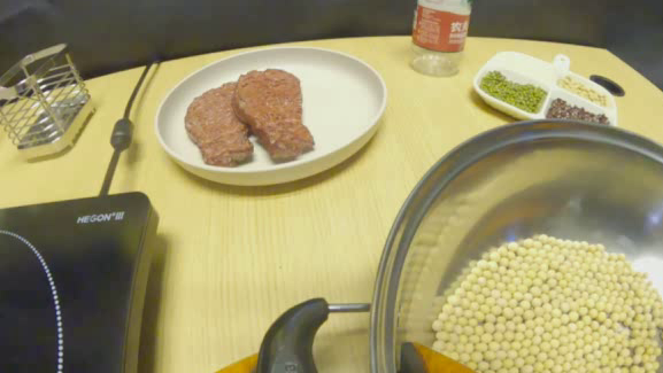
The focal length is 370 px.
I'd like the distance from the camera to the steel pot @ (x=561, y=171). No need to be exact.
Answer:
Its depth is about 20 centimetres.
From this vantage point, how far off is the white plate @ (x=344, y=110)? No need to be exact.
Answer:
That's 34 centimetres.
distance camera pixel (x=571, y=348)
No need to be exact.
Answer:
That's 16 centimetres.
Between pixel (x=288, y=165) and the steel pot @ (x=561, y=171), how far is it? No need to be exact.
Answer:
Approximately 18 centimetres.
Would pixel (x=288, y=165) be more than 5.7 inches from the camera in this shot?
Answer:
yep
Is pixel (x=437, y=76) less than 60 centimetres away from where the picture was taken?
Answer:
yep
